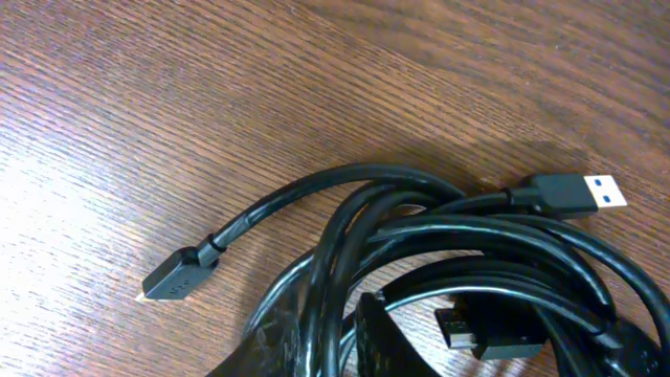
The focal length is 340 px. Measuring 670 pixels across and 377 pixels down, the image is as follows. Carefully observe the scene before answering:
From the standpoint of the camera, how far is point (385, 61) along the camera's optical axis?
118mm

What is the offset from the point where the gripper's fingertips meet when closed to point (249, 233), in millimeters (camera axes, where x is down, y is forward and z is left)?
(-18, 27, 30)

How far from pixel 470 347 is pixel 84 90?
0.16 m

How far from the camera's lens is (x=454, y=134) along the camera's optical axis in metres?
0.12

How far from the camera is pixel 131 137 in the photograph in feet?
0.38

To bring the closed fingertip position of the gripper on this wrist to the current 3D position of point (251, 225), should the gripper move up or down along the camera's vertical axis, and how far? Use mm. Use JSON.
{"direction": "up", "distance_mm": 22}

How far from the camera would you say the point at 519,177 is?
0.12m

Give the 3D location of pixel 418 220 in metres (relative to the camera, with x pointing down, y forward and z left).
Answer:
(0.009, 0.099, -0.024)

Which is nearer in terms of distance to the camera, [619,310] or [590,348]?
[590,348]

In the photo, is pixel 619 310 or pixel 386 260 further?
pixel 619 310

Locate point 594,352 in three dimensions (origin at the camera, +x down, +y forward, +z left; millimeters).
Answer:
(49, 101, -77)

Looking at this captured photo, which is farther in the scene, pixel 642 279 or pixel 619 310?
pixel 619 310

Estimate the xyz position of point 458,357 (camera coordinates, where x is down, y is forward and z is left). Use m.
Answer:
(0.064, 0.129, -0.047)

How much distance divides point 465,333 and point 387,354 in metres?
0.06

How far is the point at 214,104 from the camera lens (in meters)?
0.12

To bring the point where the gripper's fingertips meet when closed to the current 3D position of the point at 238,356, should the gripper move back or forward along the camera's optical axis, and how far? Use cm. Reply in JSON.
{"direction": "back", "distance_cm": 3.5}

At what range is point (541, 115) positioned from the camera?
122mm

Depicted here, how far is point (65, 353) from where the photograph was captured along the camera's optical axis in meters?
0.12

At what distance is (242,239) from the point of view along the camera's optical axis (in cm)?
12.2

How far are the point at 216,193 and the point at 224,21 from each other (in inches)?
2.31

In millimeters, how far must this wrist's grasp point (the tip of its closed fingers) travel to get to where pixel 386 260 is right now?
23

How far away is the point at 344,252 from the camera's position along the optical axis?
94mm

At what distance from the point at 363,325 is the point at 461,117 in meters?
0.08

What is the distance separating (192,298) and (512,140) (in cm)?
12.9

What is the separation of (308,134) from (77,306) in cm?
10.4
